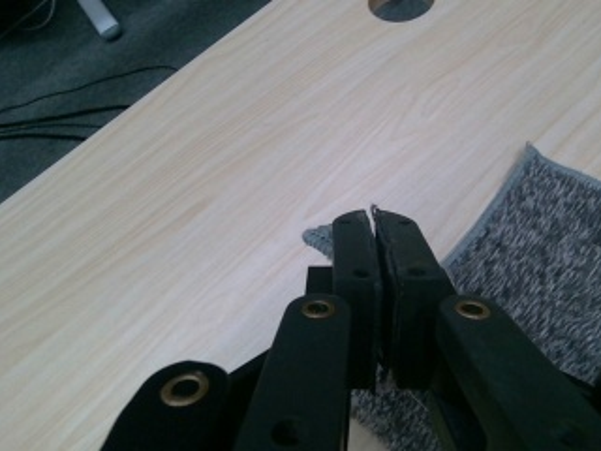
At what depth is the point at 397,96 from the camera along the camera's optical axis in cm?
26.6

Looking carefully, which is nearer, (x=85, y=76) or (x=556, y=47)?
(x=556, y=47)

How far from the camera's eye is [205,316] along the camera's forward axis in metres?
0.234

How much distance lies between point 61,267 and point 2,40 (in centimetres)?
177.7

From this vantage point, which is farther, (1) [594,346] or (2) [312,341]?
(1) [594,346]

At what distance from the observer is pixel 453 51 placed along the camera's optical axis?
0.889 feet

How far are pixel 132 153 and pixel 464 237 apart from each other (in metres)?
0.234

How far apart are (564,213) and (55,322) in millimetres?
300

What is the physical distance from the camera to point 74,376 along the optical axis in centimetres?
23.9

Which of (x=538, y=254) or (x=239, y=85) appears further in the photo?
(x=239, y=85)

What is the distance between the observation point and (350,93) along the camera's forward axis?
277mm

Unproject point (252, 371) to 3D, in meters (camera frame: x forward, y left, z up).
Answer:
(0.070, 0.008, -0.025)

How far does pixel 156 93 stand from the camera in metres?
0.323

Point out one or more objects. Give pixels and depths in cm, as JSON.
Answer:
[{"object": "grey cloth", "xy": [596, 273], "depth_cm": 19.1}]

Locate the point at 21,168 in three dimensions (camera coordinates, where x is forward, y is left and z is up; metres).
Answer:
(1.295, 0.833, 0.172)

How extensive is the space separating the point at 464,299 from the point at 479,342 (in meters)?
0.013

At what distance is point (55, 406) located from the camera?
23.4 centimetres

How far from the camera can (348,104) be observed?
27.4cm
